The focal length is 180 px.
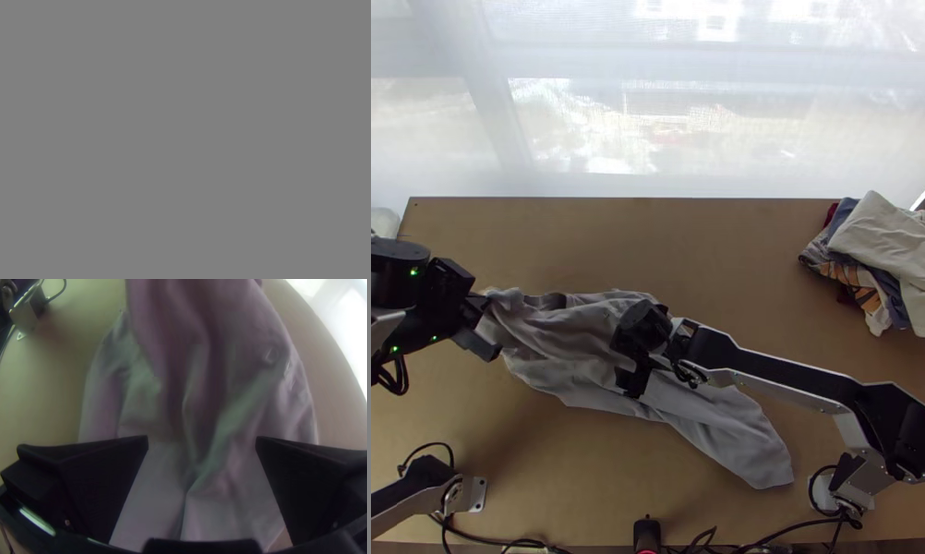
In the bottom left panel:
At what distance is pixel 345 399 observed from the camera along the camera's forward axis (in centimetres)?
22.9

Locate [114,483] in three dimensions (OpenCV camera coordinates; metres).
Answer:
(-0.031, 0.031, 0.071)

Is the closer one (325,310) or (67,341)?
(67,341)

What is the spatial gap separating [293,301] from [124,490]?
50.2 centimetres

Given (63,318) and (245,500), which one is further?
(63,318)

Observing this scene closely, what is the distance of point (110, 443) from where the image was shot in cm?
7.4

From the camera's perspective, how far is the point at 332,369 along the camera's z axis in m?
0.246

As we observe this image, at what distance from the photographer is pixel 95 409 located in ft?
0.525

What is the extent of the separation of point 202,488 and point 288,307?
41.0cm

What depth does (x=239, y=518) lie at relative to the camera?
0.134 meters

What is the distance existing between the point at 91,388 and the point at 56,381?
0.064m

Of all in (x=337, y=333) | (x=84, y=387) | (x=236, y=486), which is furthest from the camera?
(x=337, y=333)

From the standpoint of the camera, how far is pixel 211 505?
138mm

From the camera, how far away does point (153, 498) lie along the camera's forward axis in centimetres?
15.9

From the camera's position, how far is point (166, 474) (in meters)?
0.152

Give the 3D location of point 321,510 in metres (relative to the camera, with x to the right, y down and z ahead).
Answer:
(0.046, 0.036, 0.040)

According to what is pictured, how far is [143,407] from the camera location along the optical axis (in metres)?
0.153

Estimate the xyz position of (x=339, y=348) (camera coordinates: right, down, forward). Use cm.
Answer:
(38.1, -15.5, 27.6)

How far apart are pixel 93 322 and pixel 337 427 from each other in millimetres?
435

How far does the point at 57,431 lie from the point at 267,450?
0.211 m

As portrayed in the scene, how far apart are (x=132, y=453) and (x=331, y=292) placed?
0.784 m

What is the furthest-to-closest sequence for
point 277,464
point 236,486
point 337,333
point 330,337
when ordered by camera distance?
point 337,333
point 330,337
point 236,486
point 277,464

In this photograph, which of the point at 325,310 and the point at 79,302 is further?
the point at 325,310
